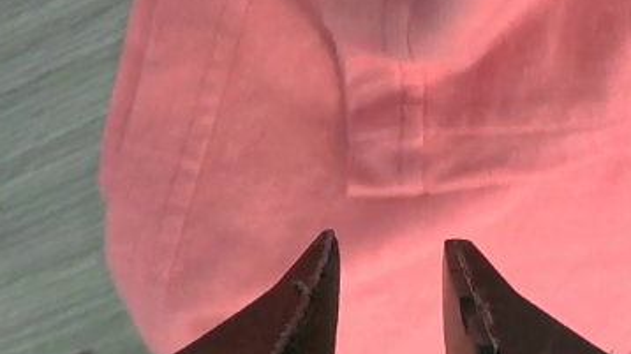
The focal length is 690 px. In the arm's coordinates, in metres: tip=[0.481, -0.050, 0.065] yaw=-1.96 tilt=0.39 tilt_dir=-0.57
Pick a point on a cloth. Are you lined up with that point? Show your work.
Cloth: at (598, 7)
Going straight down, the gripper lands at: (383, 147)
Error right in the image ≈ 0.051 m
Error up in the image ≈ 0.042 m
Image right, in the arm's axes = (cos(yaw), sin(yaw)) = (cos(-1.96), sin(-1.96)) = (-0.379, -0.925)
Image up, in the arm's axes = (-sin(yaw), cos(yaw)) = (0.925, -0.379)
Move = error right × image right + error up × image up = 0.051 × (-0.379, -0.925) + 0.042 × (0.925, -0.379) = (0.020, -0.063) m
New position = tip + move = (0.481, -0.050) + (0.020, -0.063) = (0.501, -0.113) m
Distance to move = √(0.020² + (-0.063)²) = 0.066 m
Lined up (within 0.02 m)? 0.066 ≥ 0.02, so no
